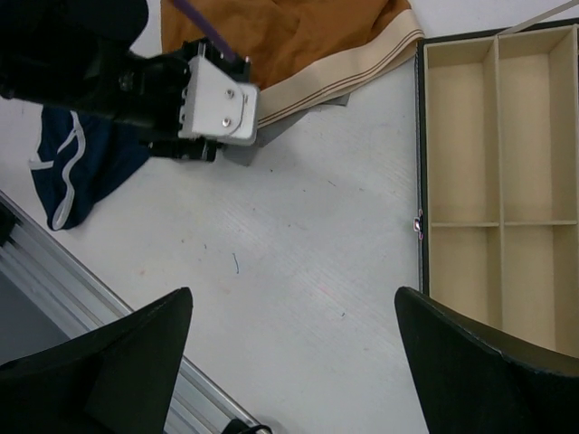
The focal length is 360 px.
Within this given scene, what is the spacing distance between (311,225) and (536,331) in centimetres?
24.3

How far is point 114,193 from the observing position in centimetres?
46.3

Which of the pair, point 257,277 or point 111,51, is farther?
point 257,277

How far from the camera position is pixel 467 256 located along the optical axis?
0.353 meters

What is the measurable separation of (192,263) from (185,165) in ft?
0.397

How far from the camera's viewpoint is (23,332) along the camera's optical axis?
494mm

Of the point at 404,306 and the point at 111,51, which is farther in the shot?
the point at 111,51

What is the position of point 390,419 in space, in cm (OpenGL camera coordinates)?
(9.9, -21.0, -37.5)

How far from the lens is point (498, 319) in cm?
32.2

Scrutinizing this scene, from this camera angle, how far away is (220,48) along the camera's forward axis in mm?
281

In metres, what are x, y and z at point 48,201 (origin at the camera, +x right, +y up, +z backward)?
(-0.333, 0.029, -0.472)

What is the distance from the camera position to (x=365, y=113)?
381mm

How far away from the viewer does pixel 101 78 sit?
22.7 cm

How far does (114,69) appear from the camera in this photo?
0.749 ft

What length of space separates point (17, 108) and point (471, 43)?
589 millimetres

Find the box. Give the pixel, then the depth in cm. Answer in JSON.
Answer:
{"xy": [463, 145], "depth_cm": 35.3}

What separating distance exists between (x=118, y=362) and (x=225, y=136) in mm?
196

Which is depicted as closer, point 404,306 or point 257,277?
point 404,306
